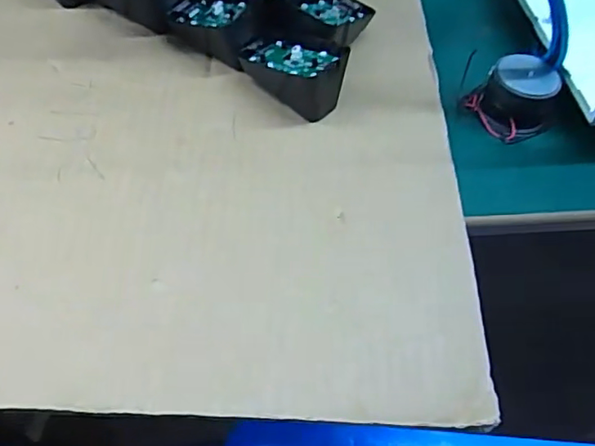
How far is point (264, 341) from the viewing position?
0.28m

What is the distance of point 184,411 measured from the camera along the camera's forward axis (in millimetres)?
256

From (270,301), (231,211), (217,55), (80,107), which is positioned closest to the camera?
(270,301)

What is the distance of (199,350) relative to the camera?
27.6 centimetres

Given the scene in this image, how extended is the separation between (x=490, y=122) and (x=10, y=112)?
1.031 ft

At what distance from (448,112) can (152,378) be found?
262 mm

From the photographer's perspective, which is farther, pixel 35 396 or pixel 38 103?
pixel 38 103

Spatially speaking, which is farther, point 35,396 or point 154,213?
point 154,213

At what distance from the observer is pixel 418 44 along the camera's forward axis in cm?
41.8

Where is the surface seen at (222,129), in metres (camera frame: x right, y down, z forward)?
(-0.048, -0.060, 0.361)

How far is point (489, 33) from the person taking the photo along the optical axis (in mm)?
444

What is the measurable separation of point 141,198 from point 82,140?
56 millimetres

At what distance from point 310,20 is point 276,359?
22.3cm

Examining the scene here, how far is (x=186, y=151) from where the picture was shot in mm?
346

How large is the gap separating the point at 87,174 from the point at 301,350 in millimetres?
165

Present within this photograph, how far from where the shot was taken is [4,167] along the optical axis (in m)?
0.33

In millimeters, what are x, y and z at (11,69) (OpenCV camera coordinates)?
(-193, -104, 380)

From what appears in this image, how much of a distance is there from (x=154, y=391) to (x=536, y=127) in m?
0.30

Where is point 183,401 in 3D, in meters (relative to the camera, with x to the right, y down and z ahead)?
(-0.052, 0.082, 0.258)

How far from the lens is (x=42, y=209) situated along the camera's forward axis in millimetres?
316

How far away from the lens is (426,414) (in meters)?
0.27

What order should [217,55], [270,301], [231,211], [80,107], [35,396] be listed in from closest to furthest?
[35,396], [270,301], [231,211], [80,107], [217,55]

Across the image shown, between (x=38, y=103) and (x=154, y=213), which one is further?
(x=38, y=103)
